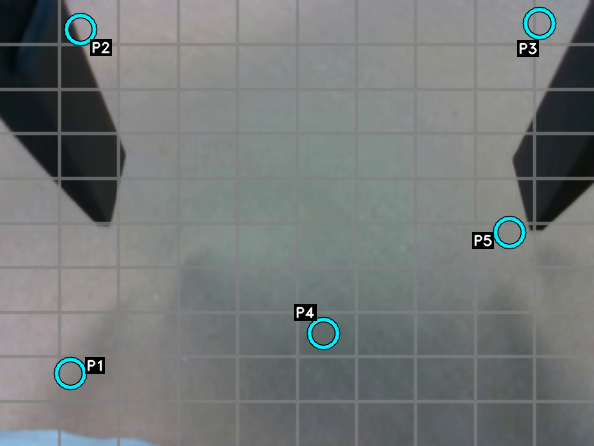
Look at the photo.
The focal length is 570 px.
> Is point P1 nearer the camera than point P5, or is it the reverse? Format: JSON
{"answer": "point P1"}
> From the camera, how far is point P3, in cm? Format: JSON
{"answer_cm": 20.6}
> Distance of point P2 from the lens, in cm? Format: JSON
{"answer_cm": 20.5}
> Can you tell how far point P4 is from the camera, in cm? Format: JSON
{"answer_cm": 12.5}
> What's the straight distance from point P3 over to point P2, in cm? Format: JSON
{"answer_cm": 16.3}
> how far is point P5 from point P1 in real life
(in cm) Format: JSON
{"answer_cm": 10.6}
